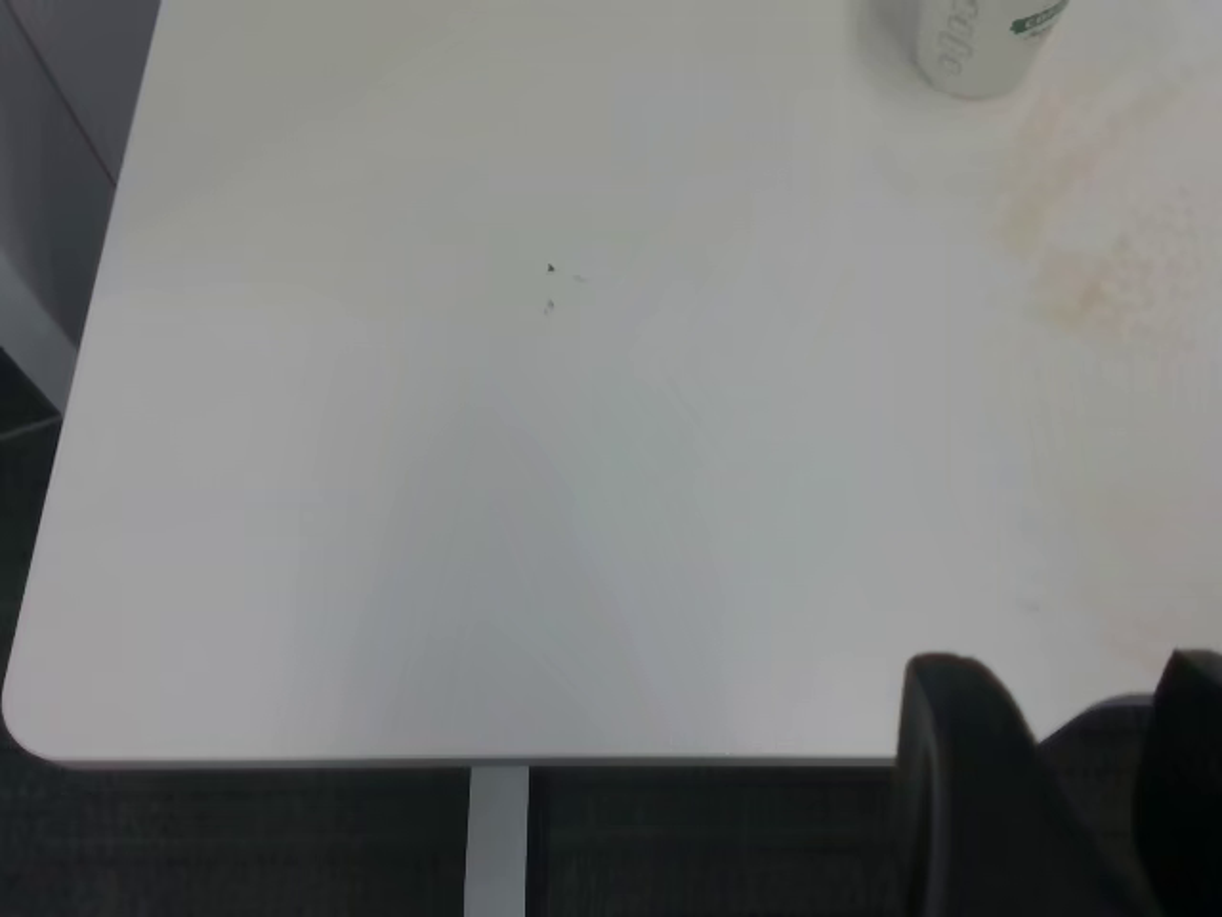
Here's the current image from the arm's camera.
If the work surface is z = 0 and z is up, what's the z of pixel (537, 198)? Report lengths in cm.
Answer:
0.0cm
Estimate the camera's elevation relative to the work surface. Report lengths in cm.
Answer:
46.8cm
